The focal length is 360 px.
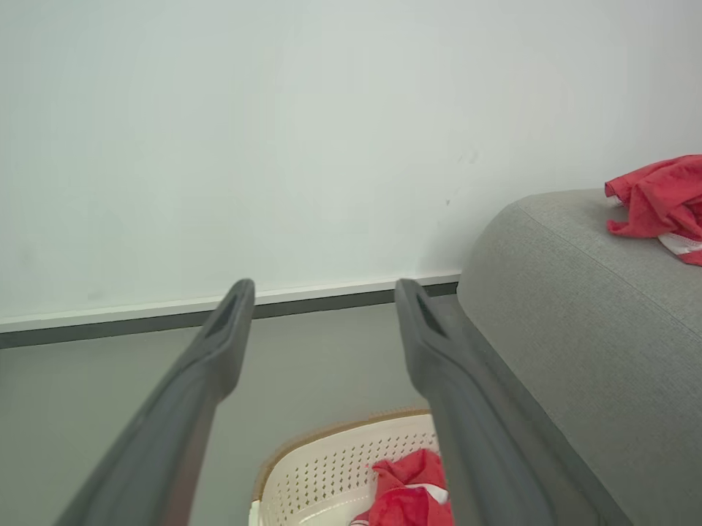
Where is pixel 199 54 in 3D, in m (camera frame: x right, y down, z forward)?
(-0.203, -0.283, 0.464)

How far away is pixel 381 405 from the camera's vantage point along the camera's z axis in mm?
610

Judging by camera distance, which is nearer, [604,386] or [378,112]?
[604,386]

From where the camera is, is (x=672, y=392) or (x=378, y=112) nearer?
(x=672, y=392)

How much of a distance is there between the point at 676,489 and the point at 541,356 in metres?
0.200

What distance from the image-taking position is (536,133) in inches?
28.01

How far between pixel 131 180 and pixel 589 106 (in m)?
0.844

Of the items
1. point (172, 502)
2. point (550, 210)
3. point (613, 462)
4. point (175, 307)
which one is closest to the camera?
point (172, 502)

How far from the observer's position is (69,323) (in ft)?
1.904

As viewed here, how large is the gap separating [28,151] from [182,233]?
9.33 inches

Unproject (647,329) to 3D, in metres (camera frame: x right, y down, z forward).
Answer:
(0.338, 0.077, 0.410)

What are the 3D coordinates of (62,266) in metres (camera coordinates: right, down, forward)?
(-0.480, 0.004, 0.539)

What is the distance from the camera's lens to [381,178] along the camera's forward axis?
0.655m

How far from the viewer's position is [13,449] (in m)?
0.443

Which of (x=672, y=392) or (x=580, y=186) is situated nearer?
(x=672, y=392)

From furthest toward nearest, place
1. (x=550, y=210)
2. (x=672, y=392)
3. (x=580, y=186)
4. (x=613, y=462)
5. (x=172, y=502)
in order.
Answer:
(x=580, y=186) > (x=550, y=210) > (x=613, y=462) > (x=672, y=392) > (x=172, y=502)

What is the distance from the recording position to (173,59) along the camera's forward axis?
457 mm

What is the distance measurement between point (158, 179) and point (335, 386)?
0.458m

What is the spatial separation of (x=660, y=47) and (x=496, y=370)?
0.692 meters

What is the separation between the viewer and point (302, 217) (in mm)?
643

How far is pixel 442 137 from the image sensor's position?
652 mm

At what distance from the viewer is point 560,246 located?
1.701ft

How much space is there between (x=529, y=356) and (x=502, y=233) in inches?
7.96
